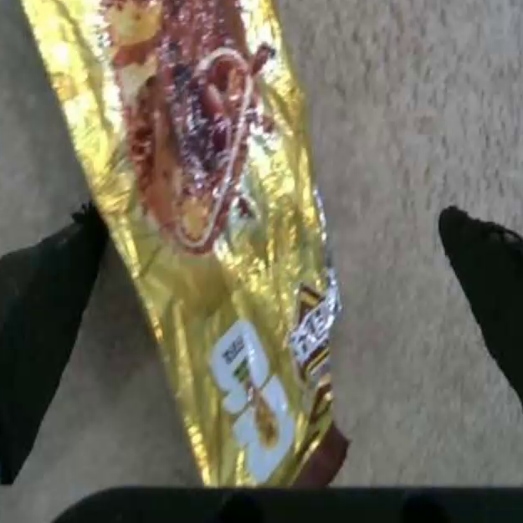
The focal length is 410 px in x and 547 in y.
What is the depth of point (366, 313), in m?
0.14
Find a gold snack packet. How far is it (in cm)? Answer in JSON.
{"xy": [151, 13], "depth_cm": 10.1}
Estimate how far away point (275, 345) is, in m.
0.11
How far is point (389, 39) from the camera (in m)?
0.14
